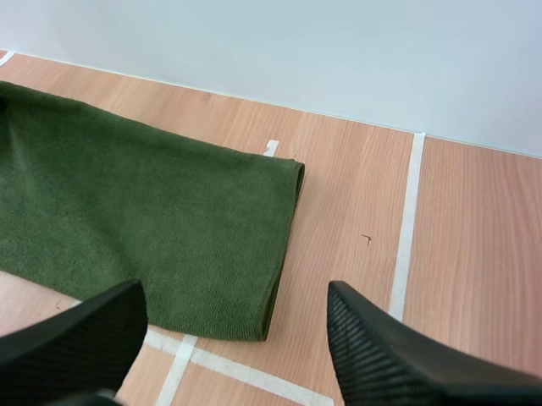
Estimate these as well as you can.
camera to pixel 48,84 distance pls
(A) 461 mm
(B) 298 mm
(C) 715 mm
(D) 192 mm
A
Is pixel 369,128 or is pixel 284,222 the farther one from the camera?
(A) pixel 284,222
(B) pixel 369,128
B
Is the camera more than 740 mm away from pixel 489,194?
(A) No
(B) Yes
A
